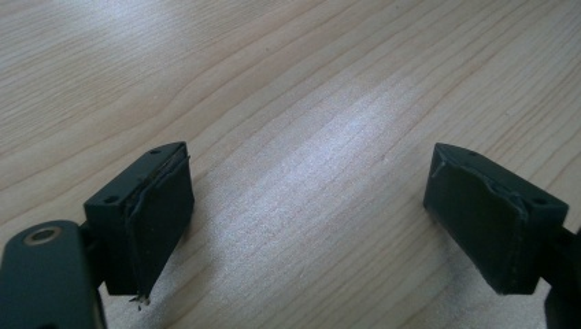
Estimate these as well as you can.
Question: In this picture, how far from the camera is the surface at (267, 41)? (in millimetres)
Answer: It's 134 mm away.

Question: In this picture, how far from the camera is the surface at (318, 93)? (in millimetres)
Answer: It's 123 mm away.

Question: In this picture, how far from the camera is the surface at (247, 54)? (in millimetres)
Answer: It's 131 mm away.

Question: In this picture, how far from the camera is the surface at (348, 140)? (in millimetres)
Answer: It's 114 mm away.

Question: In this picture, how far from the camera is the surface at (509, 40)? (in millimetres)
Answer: It's 137 mm away.

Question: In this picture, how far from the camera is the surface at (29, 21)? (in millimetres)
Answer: It's 137 mm away.

